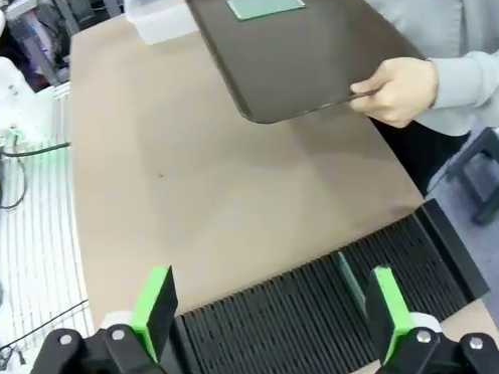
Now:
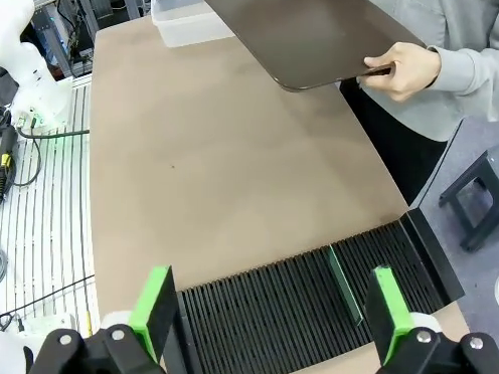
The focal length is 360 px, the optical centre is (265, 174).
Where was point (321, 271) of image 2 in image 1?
[331, 279]
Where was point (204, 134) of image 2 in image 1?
[191, 135]
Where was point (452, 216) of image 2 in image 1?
[460, 191]
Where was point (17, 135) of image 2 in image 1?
[0, 154]
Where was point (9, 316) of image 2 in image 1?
[10, 348]
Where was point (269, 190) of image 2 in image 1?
[266, 192]
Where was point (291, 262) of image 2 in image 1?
[298, 272]
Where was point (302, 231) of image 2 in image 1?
[307, 235]
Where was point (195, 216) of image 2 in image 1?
[189, 228]
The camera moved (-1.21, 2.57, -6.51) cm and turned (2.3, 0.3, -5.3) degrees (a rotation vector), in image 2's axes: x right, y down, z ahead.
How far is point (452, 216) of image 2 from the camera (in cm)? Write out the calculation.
In image 1: (460, 191)
Lens distortion: too large to triangulate
Depth ≈ 158.8 cm
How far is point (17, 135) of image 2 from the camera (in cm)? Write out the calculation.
In image 1: (0, 154)
Lens distortion: too large to triangulate
Depth ≈ 94.8 cm
